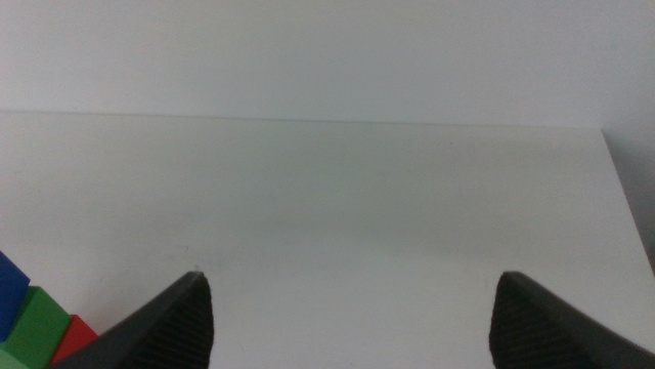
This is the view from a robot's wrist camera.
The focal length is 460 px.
> please estimate depth for the green cube located at 42,321
[cm] A rough figure will do. Number only.
35
> please estimate depth for the blue cube located at 14,281
[cm] A rough figure will do. Number only.
33
> In the wrist-mounted camera's picture, how far above or below the tool's aim does the green cube located at 42,321 appear in cm? A rough figure will do. Number only. Positive means up.
-15
> Is the blue cube located at 14,281 left or right of the robot hand?
left
> Find the left/right offset of the green cube located at 42,321 relative to the tips of the gripper. [cm] A rough figure will do. Number only. Positive means right.
-22
